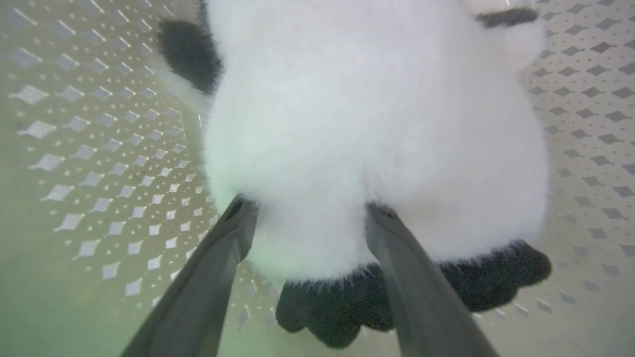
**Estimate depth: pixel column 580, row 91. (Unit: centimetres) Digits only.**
15

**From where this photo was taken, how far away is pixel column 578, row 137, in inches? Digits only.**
6

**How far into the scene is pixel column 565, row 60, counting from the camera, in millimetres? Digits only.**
155

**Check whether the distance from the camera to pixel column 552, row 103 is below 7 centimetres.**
no

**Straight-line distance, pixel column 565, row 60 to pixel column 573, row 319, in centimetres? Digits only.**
16

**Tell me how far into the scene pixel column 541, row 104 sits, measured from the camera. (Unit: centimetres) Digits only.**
17

